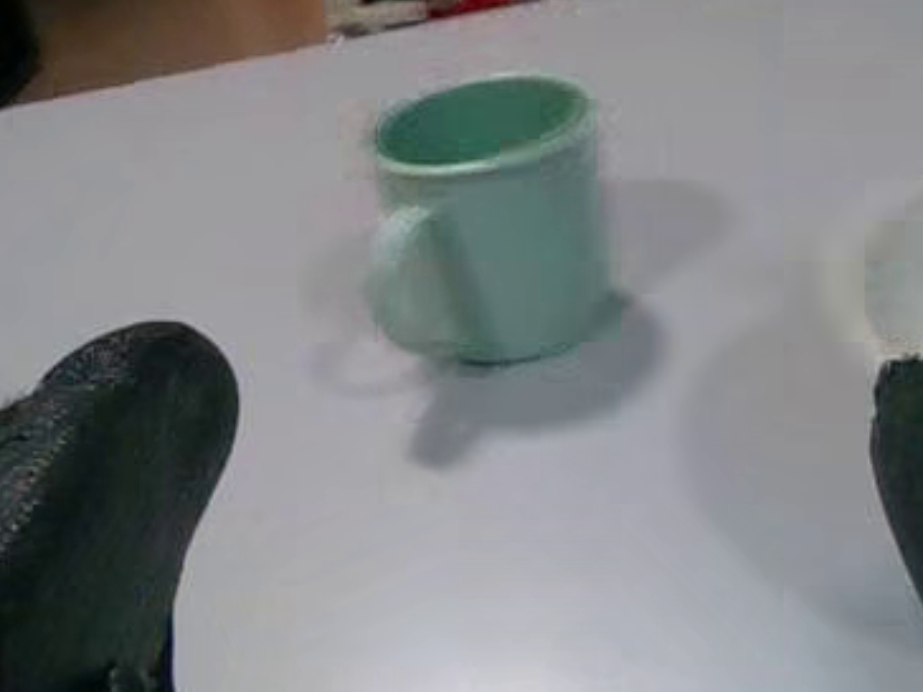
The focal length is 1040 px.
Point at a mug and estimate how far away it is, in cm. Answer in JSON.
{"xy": [490, 214], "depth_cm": 32.1}
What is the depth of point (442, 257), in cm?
33.0
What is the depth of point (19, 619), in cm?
6.2
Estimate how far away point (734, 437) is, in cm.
30.9
